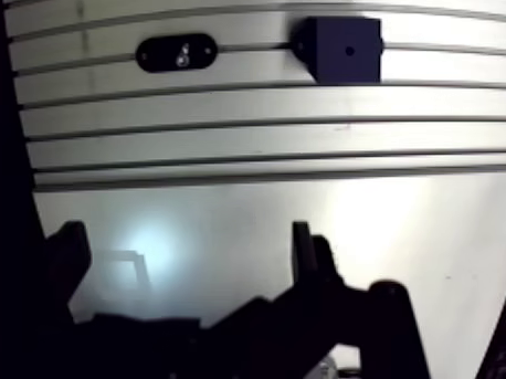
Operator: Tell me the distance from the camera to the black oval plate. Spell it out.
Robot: forty-eight centimetres
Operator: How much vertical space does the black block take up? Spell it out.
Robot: seven centimetres
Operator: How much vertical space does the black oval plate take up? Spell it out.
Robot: five centimetres
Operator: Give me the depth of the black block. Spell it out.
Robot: forty-five centimetres
